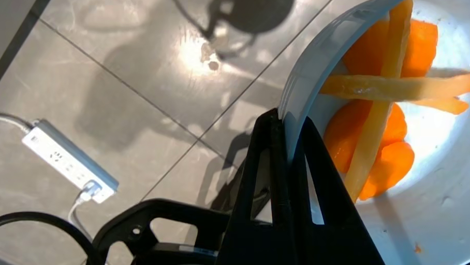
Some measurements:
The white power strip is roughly 2.6 inches across.
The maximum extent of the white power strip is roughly 8.2 inches.
